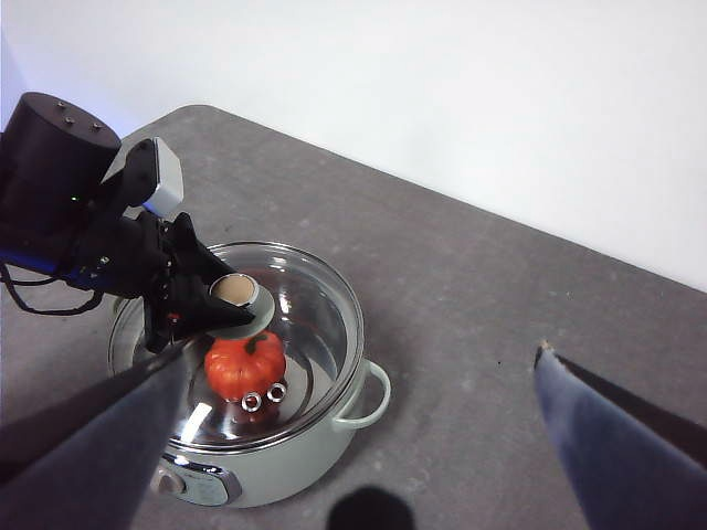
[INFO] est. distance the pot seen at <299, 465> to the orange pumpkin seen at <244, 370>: 10.5 cm
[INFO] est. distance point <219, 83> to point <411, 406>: 75.7 cm
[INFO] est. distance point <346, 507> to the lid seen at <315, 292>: 22.2 cm
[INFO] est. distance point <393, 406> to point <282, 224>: 35.9 cm
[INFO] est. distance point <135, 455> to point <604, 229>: 79.0 cm
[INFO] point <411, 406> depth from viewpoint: 58.7 cm
